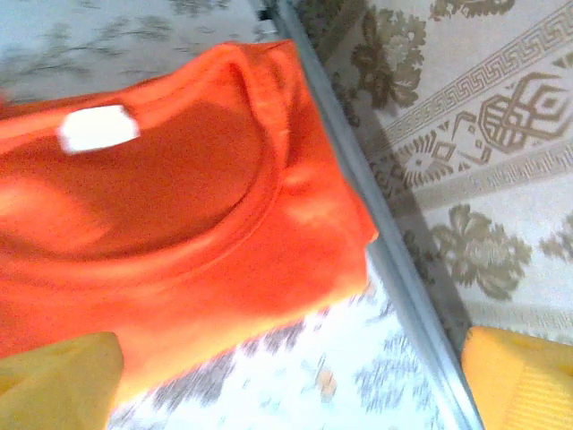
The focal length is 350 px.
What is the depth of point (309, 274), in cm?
17.7
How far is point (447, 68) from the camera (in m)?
0.19
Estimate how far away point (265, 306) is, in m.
0.17
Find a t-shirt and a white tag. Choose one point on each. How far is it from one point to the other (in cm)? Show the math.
T-shirt: at (190, 237), depth ≈ 15.5 cm
White tag: at (92, 129), depth ≈ 14.4 cm
Difference in the image plane ≈ 5.9 cm
Depth difference = 15.5 - 14.4 = 1.1 cm
Distance = √(difference in the image plane² + depth difference²) = √(5.9² + 1.1²) = 6.0 cm
